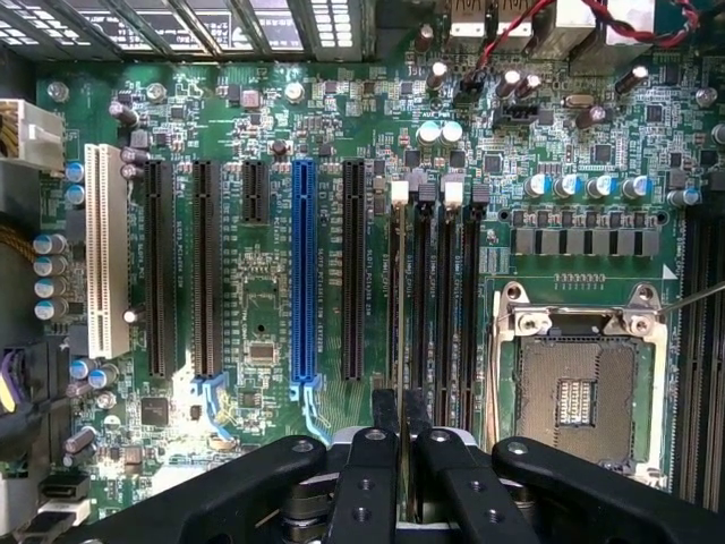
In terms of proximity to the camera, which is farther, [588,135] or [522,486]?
[588,135]

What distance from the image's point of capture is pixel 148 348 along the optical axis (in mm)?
183

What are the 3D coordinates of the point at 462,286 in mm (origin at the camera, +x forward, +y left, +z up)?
(186, -42, -4)

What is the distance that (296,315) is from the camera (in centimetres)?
18.2

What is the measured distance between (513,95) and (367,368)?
0.13 m

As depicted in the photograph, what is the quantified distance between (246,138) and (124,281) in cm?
7.8

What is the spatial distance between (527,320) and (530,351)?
0.051ft

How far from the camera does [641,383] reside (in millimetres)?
190

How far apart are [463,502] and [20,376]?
165mm

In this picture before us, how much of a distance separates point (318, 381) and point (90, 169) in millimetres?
125

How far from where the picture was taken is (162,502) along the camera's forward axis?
81 millimetres

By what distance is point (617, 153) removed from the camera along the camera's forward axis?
0.605 feet

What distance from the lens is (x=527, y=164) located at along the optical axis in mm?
185

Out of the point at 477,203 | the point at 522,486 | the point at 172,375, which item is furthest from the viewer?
the point at 172,375

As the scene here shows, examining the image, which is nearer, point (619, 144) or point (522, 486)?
point (522, 486)

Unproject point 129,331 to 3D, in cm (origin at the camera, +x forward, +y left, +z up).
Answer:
(19.1, 10.0, -2.3)

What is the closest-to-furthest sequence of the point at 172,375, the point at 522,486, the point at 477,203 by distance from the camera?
the point at 522,486 → the point at 477,203 → the point at 172,375

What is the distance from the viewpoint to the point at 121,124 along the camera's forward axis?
18.5cm

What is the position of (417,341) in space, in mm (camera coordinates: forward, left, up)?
(188, -24, -27)

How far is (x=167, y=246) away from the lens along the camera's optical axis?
0.18 meters

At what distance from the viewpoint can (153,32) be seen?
16.5cm

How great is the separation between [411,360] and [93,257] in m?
0.14

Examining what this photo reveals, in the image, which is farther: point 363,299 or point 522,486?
point 363,299
